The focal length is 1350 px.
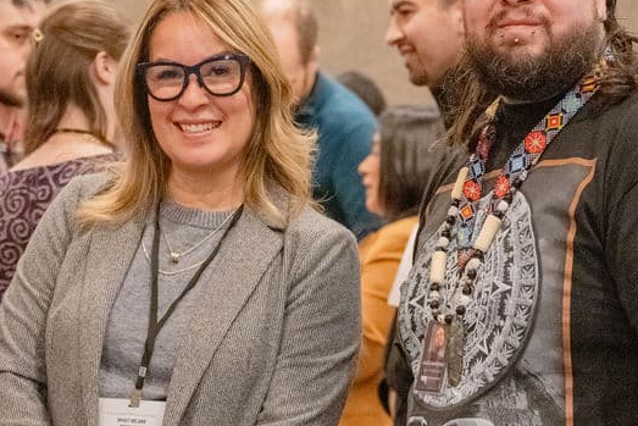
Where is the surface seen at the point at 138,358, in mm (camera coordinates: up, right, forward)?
(-207, -256, 1899)

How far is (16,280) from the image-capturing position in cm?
205

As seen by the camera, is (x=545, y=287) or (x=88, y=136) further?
(x=88, y=136)

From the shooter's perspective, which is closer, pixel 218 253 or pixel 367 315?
pixel 218 253

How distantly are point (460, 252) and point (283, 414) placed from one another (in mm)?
358

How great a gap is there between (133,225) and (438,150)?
1.05 meters

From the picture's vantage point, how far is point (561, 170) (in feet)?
5.44

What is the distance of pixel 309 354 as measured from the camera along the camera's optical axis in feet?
6.32

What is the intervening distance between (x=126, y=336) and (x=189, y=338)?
102 millimetres

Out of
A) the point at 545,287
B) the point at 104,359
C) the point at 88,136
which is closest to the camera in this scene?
the point at 545,287

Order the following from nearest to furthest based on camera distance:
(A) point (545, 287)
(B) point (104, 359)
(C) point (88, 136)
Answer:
(A) point (545, 287) < (B) point (104, 359) < (C) point (88, 136)

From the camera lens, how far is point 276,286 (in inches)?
76.2

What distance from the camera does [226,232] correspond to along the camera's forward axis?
199cm

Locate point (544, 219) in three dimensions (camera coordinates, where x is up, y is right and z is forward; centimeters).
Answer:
(-1, 27, 163)

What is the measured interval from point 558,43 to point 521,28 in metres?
0.05

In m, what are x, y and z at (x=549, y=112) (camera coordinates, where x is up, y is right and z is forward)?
(0.13, 0.29, 1.73)

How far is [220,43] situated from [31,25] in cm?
194

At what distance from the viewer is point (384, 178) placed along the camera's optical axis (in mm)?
3034

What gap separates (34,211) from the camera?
8.51 feet

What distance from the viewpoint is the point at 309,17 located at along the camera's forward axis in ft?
13.8

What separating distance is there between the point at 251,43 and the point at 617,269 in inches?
27.1

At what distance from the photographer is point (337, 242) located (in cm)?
200
